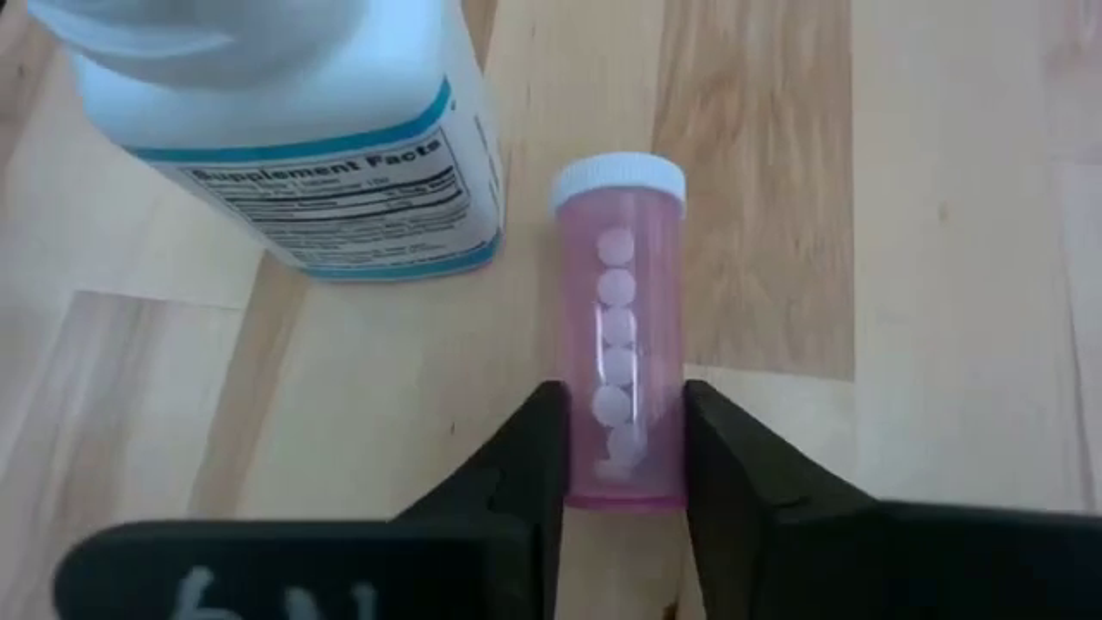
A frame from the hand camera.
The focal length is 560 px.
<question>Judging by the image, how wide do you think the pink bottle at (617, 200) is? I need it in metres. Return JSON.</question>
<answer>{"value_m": 0.021}</answer>
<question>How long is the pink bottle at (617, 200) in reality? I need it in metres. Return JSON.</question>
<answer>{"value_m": 0.060}</answer>
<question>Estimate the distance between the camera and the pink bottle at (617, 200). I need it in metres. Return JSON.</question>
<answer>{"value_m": 0.098}</answer>
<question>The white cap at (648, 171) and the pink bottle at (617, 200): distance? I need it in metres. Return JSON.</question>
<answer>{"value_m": 0.007}</answer>
